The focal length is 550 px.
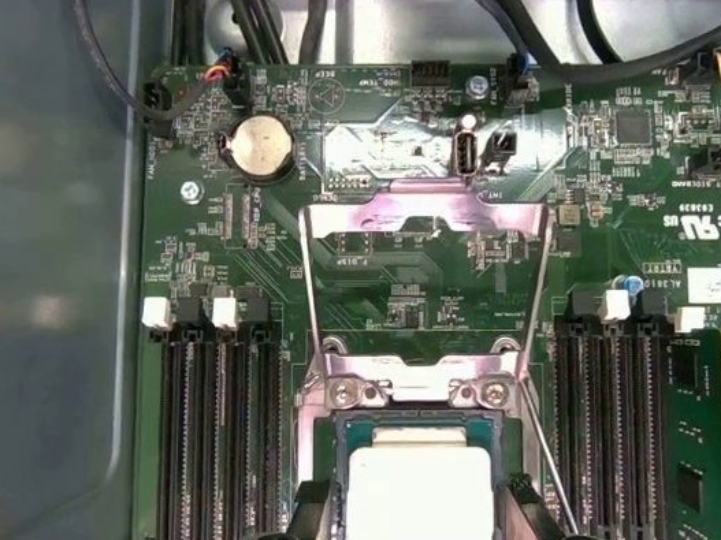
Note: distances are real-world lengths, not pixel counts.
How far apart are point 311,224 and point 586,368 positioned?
0.323ft

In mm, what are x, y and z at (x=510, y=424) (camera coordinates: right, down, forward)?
(47, 48, 166)

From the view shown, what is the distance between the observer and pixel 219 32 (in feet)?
0.671

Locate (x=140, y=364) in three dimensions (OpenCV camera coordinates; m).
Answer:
(-0.070, 0.030, 0.175)

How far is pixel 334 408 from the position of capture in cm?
16.7

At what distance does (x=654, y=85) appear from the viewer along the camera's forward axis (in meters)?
0.178

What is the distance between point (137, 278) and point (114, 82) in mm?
60

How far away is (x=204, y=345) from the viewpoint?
0.563ft

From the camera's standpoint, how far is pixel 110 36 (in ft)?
0.550

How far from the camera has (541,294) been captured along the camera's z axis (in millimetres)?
172

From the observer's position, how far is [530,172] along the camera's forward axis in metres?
0.177

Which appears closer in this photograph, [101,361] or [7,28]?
[7,28]

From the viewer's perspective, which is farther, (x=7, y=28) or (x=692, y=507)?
(x=692, y=507)

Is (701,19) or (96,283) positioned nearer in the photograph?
(96,283)

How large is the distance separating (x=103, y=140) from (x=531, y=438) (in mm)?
158

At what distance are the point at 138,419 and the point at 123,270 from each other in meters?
0.047

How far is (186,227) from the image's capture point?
0.181 meters
